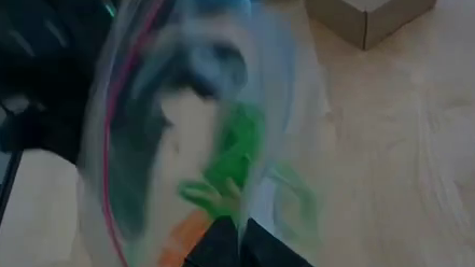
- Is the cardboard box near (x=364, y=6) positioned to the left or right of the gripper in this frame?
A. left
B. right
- B. right
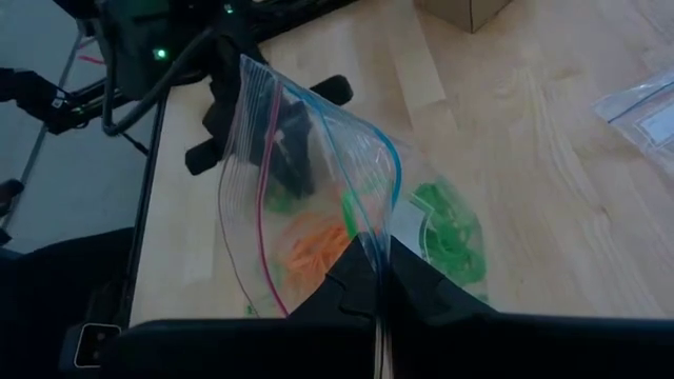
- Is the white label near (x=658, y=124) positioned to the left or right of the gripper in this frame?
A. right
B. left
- A. right
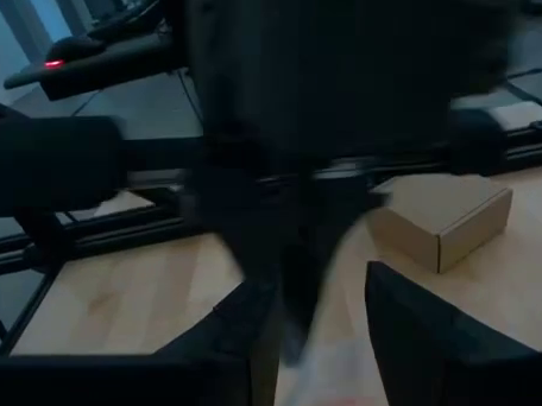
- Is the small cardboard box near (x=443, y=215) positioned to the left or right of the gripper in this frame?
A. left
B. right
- B. right
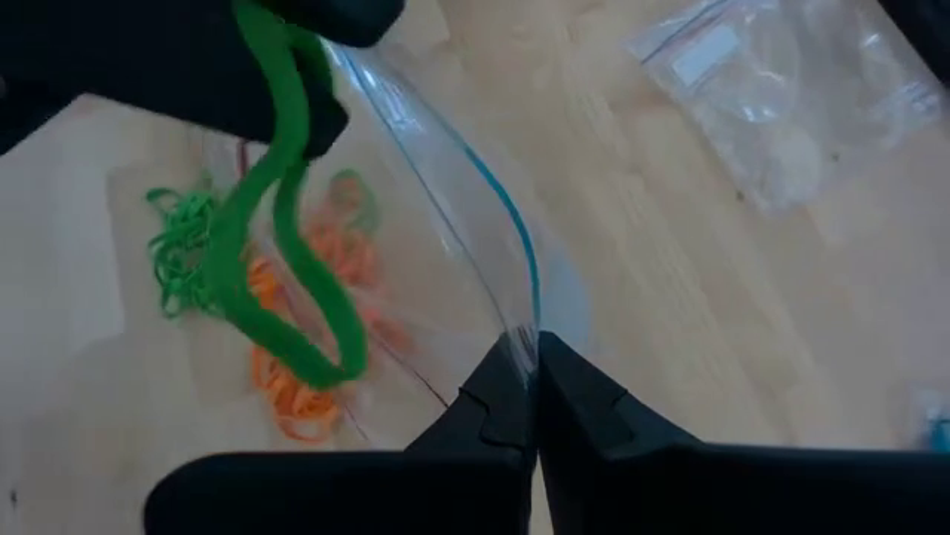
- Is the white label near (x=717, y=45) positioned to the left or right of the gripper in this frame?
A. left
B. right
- B. right
